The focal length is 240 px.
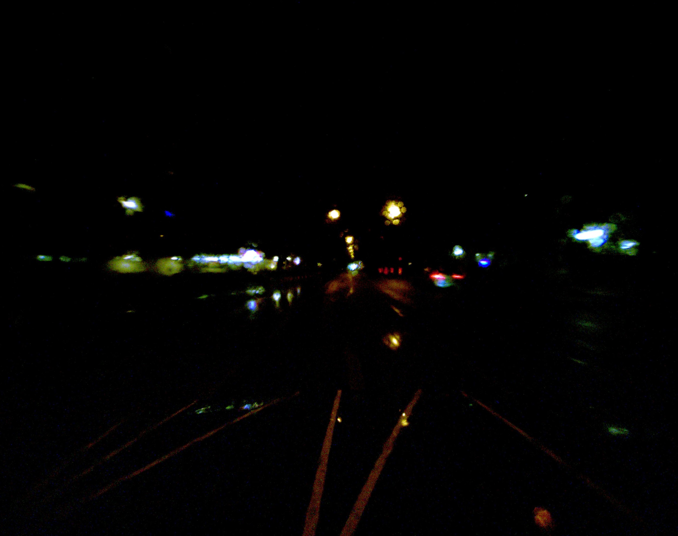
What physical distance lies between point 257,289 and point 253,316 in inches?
437

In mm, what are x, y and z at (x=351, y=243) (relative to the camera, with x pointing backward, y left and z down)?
(-63547, -2862, -7282)

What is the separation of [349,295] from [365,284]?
957 cm

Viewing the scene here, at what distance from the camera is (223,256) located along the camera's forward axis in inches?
1319

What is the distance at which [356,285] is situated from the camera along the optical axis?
2513 centimetres

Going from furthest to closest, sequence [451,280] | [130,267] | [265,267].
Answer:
1. [265,267]
2. [130,267]
3. [451,280]

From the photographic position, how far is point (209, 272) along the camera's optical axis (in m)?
35.1

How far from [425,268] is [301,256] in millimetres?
25652

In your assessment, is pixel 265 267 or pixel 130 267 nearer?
pixel 130 267

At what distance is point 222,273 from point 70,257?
1350cm

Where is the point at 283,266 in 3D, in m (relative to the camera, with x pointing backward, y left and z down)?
(-33.13, 7.90, -0.63)

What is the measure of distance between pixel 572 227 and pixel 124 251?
58498mm

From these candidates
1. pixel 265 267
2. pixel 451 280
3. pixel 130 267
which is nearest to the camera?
pixel 451 280

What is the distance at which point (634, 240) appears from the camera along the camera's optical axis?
1249 inches

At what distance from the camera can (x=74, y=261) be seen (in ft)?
77.3

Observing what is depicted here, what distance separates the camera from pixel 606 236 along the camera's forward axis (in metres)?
32.8

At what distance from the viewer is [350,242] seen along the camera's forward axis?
63.4 metres

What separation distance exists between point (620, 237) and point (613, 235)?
0.75 metres

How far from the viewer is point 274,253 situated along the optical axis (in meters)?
36.7

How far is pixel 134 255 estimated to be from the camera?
2638 cm

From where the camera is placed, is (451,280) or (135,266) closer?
(451,280)

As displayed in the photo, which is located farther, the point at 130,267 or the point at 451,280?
the point at 130,267

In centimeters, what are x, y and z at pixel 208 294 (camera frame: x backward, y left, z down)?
(-1699, 940, 167)
